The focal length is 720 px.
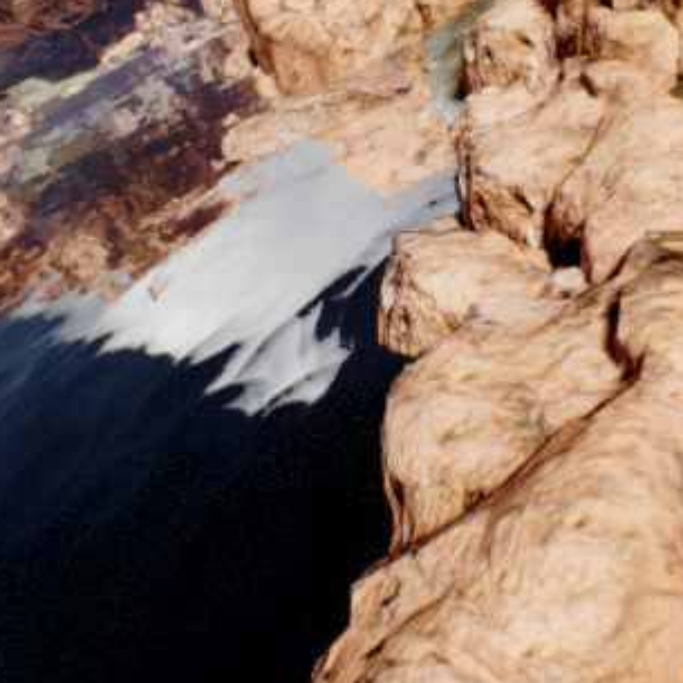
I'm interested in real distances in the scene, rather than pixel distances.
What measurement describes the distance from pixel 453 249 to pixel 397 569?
1325 cm

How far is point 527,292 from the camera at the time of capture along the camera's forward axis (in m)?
20.8

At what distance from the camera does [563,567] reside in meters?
9.27

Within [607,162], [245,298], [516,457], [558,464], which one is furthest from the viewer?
[245,298]

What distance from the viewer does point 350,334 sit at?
82.2 feet

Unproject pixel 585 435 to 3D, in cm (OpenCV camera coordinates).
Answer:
(366, 131, 1097)

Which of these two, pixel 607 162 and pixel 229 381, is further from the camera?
pixel 229 381

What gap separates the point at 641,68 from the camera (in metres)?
23.2

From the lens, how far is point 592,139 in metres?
21.6

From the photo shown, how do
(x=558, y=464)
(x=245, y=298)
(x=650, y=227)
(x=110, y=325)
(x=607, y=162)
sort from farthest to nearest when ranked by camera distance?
(x=110, y=325), (x=245, y=298), (x=607, y=162), (x=650, y=227), (x=558, y=464)

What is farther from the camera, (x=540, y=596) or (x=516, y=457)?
(x=516, y=457)

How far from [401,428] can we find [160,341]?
19102 millimetres

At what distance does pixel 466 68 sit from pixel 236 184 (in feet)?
54.8

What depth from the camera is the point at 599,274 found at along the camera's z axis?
55.3 ft

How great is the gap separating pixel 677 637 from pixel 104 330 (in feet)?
98.7

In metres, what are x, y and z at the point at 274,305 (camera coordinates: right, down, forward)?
(-2.65, -1.65, 29.19)

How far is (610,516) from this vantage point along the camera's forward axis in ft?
31.0

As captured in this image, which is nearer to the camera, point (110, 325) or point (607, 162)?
point (607, 162)

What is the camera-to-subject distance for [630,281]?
14.4m

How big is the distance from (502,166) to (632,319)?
11.3 m

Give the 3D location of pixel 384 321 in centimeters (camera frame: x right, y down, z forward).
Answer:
(141, -81, 2355)

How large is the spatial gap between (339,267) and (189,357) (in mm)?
6828

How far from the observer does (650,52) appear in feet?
75.1
